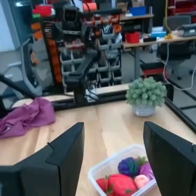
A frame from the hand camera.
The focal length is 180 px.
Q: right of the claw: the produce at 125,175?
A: yes
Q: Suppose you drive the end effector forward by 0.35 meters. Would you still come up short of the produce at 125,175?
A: no
